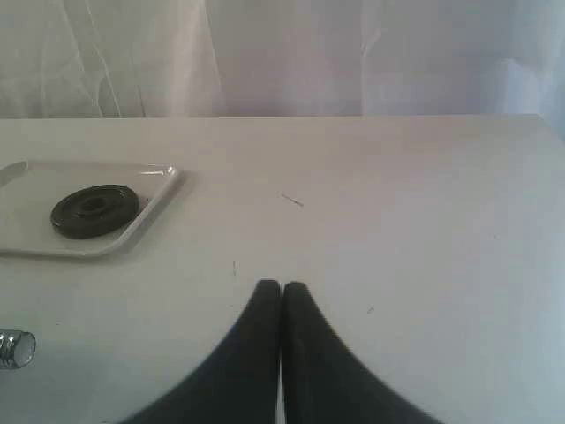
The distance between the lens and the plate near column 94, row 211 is 0.486 m.
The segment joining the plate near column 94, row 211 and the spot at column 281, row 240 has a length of 0.217 m.
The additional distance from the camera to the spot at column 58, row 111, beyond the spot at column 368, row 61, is 0.154 m.
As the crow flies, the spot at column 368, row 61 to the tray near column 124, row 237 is 0.426 m.
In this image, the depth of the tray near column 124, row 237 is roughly 0.452 m.
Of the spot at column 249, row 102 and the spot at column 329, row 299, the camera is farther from the spot at column 249, row 102.
